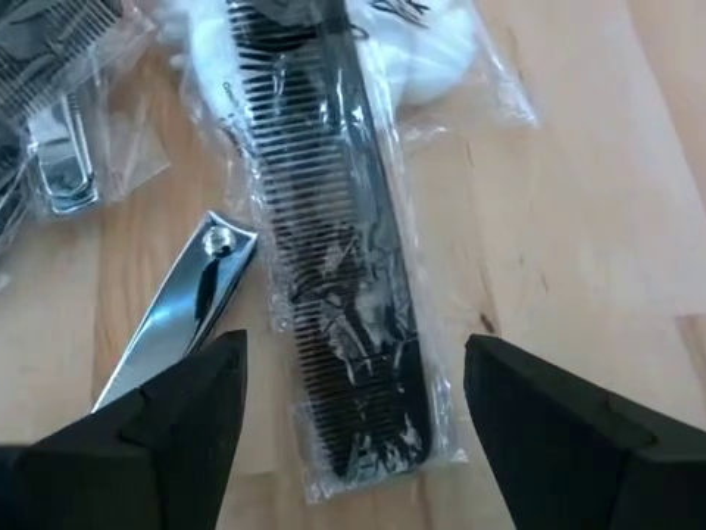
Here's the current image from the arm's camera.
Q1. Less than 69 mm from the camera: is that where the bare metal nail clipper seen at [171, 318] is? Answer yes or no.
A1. no

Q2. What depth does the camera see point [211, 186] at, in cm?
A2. 13.4 cm

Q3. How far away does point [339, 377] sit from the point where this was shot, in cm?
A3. 11.5 cm

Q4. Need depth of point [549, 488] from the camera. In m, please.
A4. 0.077 m

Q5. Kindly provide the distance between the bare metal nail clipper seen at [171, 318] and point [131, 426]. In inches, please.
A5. 2.1 in

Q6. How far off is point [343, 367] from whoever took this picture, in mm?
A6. 115 mm

